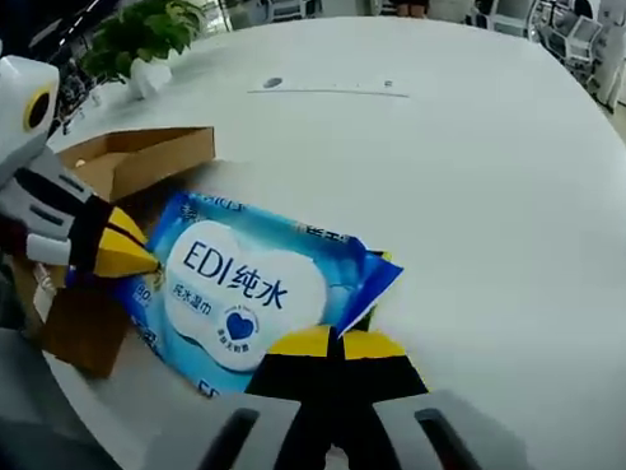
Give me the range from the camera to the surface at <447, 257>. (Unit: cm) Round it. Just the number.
20
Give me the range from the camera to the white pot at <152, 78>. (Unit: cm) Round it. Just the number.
56
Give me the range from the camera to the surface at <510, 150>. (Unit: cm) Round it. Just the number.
25
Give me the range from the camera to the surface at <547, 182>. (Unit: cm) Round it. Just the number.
21
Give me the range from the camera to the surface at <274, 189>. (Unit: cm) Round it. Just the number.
28
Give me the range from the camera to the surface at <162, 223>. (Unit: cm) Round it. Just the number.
18
